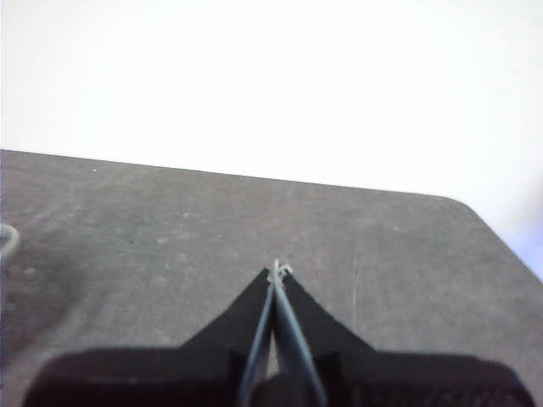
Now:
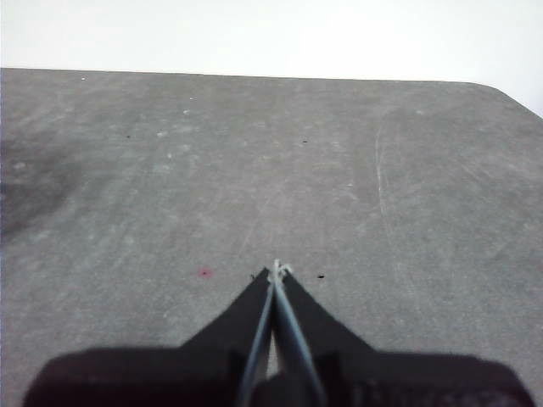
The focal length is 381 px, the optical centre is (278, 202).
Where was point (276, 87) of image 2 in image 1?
[269, 191]
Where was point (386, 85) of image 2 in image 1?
[369, 194]
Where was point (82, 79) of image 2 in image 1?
[94, 170]
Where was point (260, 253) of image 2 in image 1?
hidden
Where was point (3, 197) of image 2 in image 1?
[13, 307]
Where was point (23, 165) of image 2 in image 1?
[33, 271]
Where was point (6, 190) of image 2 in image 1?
[15, 299]
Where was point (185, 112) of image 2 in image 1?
[185, 215]
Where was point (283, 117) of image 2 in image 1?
[273, 226]
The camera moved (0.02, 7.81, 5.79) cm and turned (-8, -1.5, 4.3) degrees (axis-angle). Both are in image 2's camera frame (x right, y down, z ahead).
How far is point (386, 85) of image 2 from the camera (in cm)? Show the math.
Match in image 1: (369, 194)
Lens distortion: small
With the camera's turn undone = (369, 194) rotated by (8, 1.5, -4.3) degrees = (378, 133)
Shift in y = 133 - 85 = 48 px
Pixels from centre = 133 - 202 = -69 px
Depth = (focal length * move down - pixels from centre * move ahead) / shift = (381 * 7.81 - (-69) * 5.79) / 48 = (2975.61 - (-399.51)) / 48 = 3375.12 / 48 = 70.3 cm
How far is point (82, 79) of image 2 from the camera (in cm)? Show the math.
Match in image 1: (94, 170)
Lens distortion: small
With the camera's turn undone = (94, 170) rotated by (8, 1.5, -4.3) degrees = (99, 130)
Shift in y = 130 - 79 = 51 px
Pixels from centre = 130 - 202 = -72 px
Depth = (focal length * move down - pixels from centre * move ahead) / shift = (381 * 7.81 - (-72) * 5.79) / 51 = (2975.61 - (-416.88)) / 51 = 3392.49 / 51 = 66.5 cm
